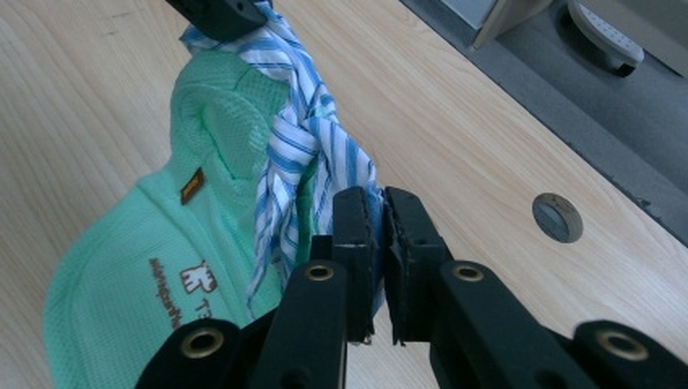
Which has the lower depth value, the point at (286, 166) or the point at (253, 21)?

point at (286, 166)

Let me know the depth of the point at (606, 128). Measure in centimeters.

116.1

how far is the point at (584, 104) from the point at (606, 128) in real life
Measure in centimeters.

10.8

